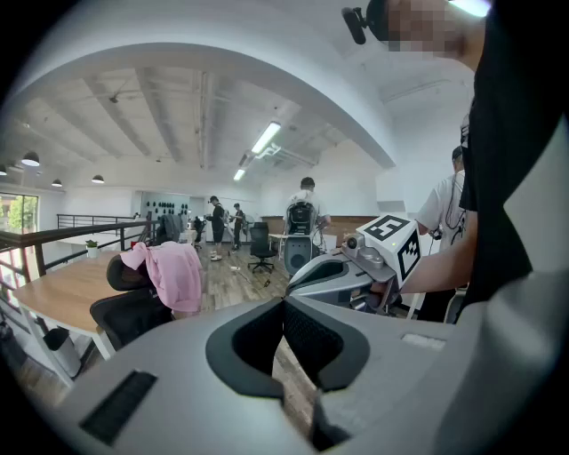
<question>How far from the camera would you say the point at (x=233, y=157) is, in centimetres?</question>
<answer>425.0cm or so.</answer>
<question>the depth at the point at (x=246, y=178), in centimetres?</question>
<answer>The point at (x=246, y=178) sits about 544.3cm away.</answer>
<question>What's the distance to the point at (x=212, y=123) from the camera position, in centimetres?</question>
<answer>That's 252.2cm.</answer>
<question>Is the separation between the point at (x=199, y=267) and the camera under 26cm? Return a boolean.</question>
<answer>False</answer>
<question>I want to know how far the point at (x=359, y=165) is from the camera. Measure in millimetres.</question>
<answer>Around 2260mm.</answer>
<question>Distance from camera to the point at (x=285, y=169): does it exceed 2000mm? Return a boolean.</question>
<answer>True</answer>
